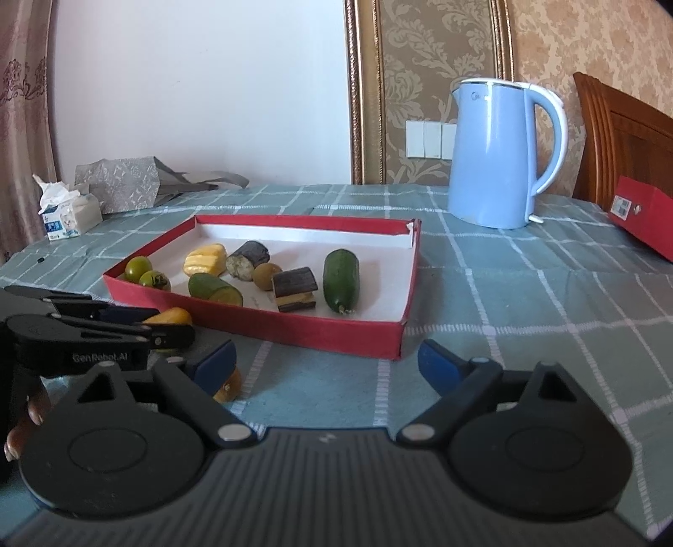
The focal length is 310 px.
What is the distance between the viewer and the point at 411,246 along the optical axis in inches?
14.08

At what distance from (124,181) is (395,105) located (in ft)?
2.151

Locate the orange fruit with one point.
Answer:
(229, 389)

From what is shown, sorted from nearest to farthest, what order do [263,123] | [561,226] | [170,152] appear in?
[561,226] < [263,123] < [170,152]

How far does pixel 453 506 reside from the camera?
0.117ft

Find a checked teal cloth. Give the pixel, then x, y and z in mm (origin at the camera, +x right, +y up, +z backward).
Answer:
[526, 303], at (193, -36, -257)

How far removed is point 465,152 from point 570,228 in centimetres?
23.4

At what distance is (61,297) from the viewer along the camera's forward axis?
0.179 m

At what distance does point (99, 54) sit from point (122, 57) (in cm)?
14.8

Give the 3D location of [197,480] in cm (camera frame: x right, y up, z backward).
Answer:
(-2.2, -3.6, -4.1)

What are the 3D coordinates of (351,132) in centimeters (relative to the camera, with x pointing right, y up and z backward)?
(5.8, 31.7, -69.2)

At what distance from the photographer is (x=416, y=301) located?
0.275 meters

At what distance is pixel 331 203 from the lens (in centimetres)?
55.4

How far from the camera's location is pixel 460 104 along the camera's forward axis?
0.423 metres

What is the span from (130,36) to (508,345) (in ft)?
4.163

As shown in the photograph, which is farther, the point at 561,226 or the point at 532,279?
the point at 561,226

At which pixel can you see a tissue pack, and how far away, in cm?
(67,215), 49.5 cm

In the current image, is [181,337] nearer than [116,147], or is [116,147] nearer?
[181,337]

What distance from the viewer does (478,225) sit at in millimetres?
440

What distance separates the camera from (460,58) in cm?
57.2
